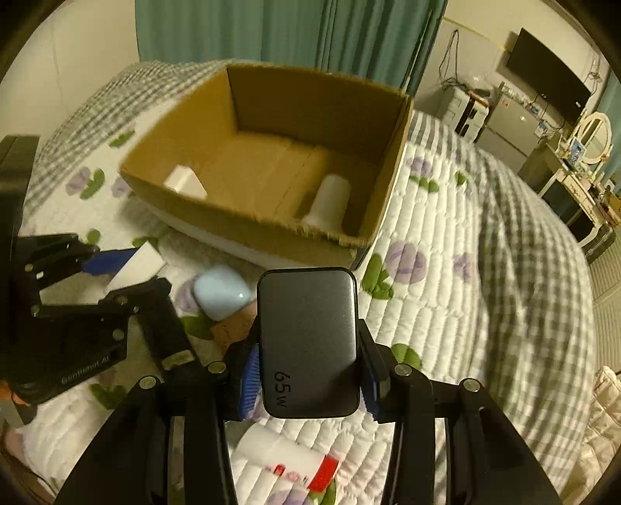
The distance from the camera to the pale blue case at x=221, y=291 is 21cm.
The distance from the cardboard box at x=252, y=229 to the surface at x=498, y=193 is 37cm.
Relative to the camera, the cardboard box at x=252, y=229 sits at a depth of 15cm.
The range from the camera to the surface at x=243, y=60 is 99cm.
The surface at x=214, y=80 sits 20cm from the camera.
